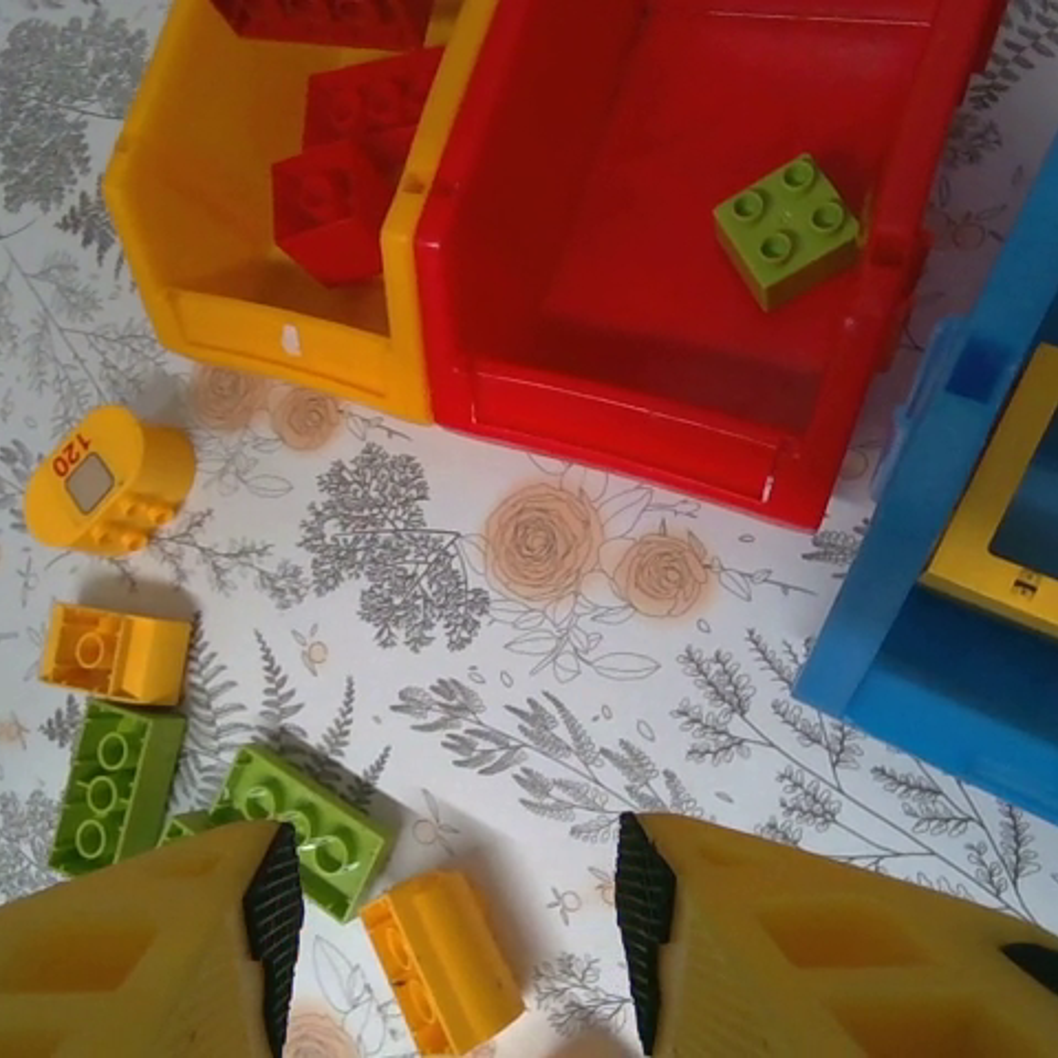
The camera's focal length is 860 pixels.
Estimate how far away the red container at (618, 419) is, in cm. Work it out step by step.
Actual size: about 12.4 cm
Opposite edges: (454, 128), (917, 273)
Size in pixels = sqrt((917 - 454)^2 + (273 - 128)^2) = 485 px
Depth = focal length * actual size / size in pixels = 860 * 12.4 / 485 = 22.0 cm
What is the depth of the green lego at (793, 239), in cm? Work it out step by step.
Actual size: about 3.5 cm
Opposite edges: (758, 182), (818, 280)
Size in pixels = sqrt((818 - 758)^2 + (280 - 182)^2) = 115 px
Depth = focal length * actual size / size in pixels = 860 * 3.5 / 115 = 26.2 cm
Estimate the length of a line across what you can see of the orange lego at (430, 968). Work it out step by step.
Actual size: about 3.7 cm
Opposite edges: (389, 987), (496, 939)
Size in pixels = sqrt((496 - 389)^2 + (987 - 939)^2) = 117 px
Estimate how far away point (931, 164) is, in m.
0.189
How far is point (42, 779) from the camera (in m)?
0.351
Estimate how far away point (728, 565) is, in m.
0.265
